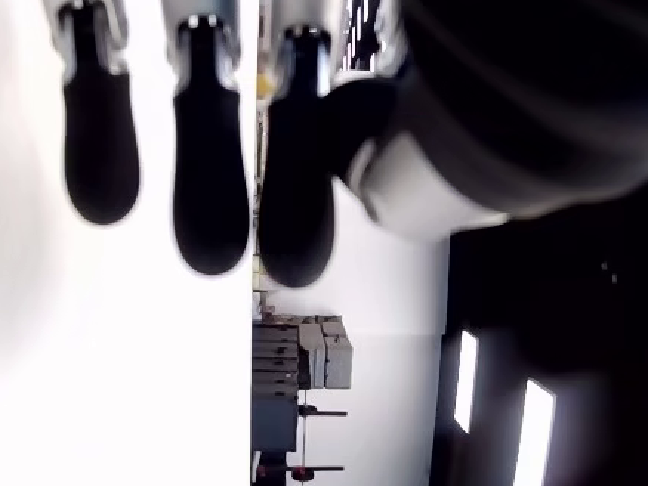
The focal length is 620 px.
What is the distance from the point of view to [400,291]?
12.775 ft

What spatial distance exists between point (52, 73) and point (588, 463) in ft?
9.741

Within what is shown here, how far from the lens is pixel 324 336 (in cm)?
350.0

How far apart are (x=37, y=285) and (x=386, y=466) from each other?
4320mm

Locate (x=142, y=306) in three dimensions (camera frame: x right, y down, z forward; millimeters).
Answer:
(-67, 24, 224)

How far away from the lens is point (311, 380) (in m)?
3.351

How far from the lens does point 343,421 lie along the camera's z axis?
405.7 cm

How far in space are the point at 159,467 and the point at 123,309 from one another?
0.090 metres

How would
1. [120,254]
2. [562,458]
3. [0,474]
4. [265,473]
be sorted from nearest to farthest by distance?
[0,474], [120,254], [562,458], [265,473]

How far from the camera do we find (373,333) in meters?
3.950

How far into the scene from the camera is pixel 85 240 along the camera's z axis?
16.0 cm

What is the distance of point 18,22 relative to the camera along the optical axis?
0.109m

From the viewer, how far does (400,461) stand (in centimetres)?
411.6

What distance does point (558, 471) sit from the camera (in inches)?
109.54

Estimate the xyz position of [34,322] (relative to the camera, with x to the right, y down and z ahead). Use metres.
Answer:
(-0.065, 0.018, 0.127)

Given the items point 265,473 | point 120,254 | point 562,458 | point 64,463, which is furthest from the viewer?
point 265,473

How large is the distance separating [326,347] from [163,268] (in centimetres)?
317.9

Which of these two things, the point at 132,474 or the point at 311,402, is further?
the point at 311,402

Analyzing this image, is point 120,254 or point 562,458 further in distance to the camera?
point 562,458

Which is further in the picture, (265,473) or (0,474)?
(265,473)

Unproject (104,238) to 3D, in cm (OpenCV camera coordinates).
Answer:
(-6.5, -0.1, 17.6)

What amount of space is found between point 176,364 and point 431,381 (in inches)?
153.10

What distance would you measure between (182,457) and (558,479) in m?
2.972
